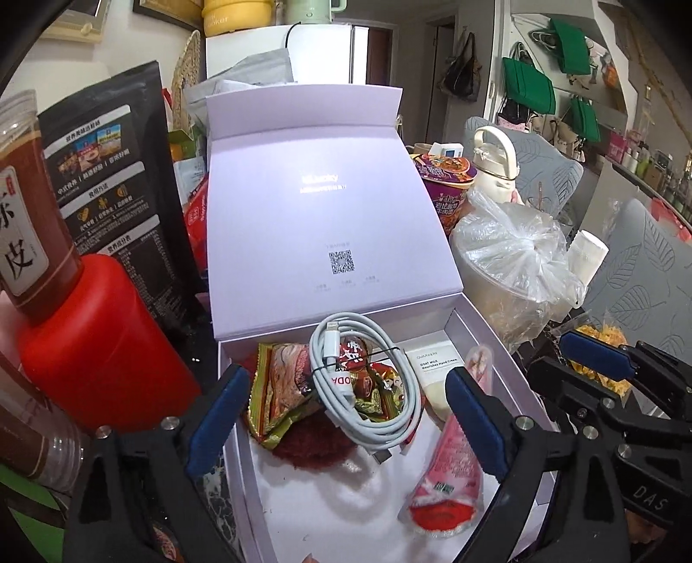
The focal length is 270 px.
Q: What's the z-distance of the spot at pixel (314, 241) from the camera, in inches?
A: 8.8 inches.
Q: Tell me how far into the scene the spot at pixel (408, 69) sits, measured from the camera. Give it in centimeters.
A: 230.7 centimeters.
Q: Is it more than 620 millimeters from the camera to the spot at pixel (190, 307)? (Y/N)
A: N.
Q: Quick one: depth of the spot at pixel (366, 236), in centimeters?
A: 23.3 centimeters.
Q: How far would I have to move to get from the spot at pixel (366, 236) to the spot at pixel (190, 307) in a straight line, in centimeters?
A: 19.6 centimeters.
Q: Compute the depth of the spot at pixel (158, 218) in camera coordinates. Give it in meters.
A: 0.179 meters.
